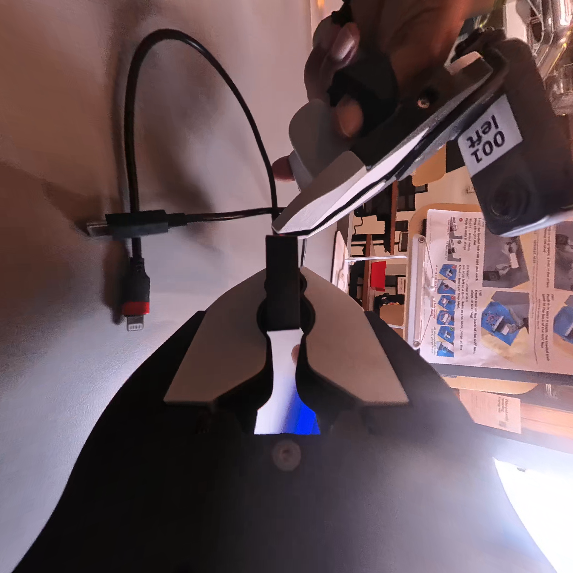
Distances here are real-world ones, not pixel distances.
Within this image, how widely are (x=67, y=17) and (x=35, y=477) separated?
6.43 inches

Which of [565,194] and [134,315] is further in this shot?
[565,194]

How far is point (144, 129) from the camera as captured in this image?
0.376 ft

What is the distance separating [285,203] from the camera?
0.27 metres

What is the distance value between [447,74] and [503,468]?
74.3 cm

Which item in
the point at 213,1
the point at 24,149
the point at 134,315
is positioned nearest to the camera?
the point at 24,149

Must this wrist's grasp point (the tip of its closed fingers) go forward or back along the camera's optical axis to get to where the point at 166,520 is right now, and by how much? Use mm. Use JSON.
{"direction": "back", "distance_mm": 103}

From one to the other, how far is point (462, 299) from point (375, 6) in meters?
0.45

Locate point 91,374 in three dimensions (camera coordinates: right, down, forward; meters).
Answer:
(-0.080, 0.036, 0.098)

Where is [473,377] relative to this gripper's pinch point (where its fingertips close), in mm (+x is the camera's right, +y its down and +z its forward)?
(342, 175, 294)

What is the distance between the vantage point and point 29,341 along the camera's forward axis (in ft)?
0.27

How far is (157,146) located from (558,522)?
0.78m

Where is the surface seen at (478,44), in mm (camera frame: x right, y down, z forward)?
(109, -137, 136)

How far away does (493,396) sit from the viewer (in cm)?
209.5

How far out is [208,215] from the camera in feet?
0.42

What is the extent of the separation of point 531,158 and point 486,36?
7.7 cm

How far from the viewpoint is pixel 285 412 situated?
292 millimetres

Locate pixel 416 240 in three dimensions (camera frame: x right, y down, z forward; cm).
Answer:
(23.9, -8.5, 44.2)

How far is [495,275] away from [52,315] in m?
0.58

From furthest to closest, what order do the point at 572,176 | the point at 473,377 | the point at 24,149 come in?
the point at 473,377 > the point at 572,176 > the point at 24,149

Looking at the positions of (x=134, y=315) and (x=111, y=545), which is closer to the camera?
(x=111, y=545)

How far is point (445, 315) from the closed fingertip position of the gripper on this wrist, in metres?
0.42

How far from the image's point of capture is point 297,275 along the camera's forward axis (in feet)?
0.27

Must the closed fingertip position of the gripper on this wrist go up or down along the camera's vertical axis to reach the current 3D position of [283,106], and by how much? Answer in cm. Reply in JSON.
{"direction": "up", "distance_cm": 17.8}

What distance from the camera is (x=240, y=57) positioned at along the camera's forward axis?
181mm

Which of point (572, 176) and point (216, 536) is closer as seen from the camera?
point (216, 536)

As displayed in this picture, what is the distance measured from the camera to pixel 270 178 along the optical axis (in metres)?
0.19
